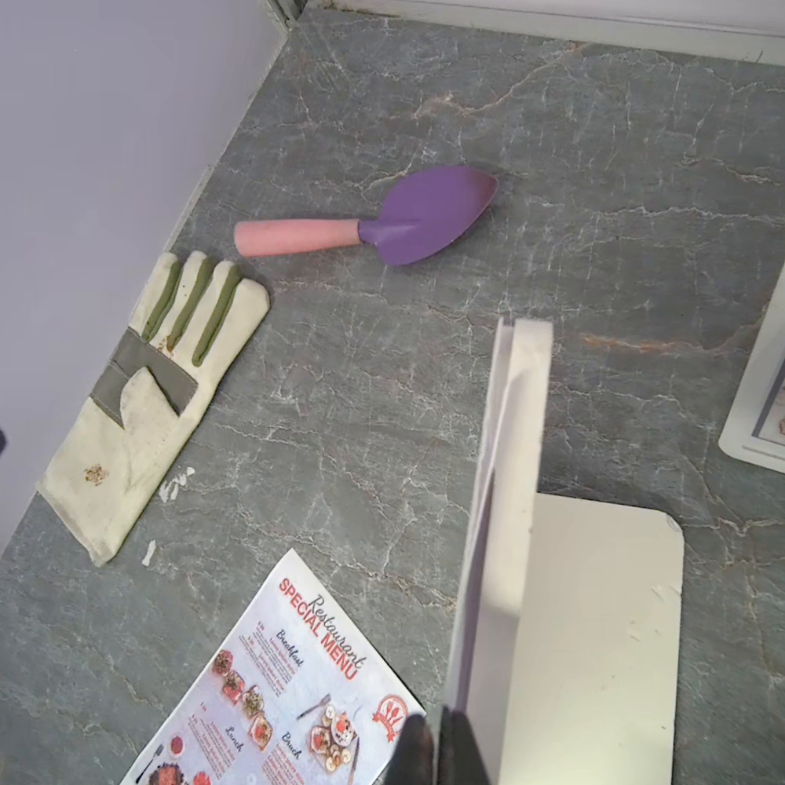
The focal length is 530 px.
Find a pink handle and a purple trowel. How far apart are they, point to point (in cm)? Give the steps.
Pink handle: pixel (276, 236), depth: about 41.0 cm
Purple trowel: pixel (438, 200), depth: about 38.4 cm
Difference across the image: about 12.6 cm
Depth difference = 41.0 - 38.4 = 2.6 cm
Straight-line distance = sqrt(difference across the image^2 + depth difference^2) = sqrt(12.6^2 + 2.6^2) = 12.9 cm
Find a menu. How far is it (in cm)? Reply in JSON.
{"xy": [265, 757], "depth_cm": 34.0}
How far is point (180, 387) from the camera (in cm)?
44.5
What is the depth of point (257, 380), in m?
0.421
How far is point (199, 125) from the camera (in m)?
0.528
